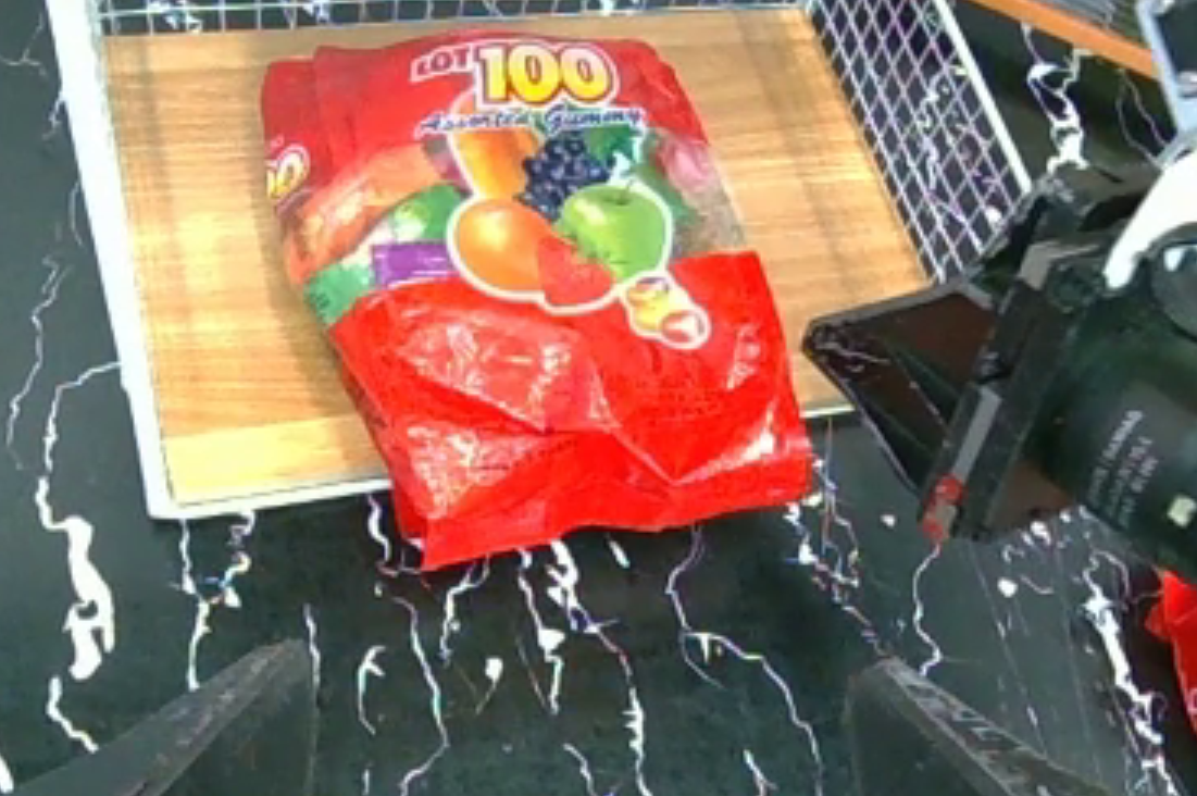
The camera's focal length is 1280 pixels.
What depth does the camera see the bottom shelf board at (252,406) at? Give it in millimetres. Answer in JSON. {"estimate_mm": 409}
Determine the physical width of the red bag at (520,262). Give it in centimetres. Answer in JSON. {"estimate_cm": 13.3}
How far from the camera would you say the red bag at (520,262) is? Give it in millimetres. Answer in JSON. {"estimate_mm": 387}
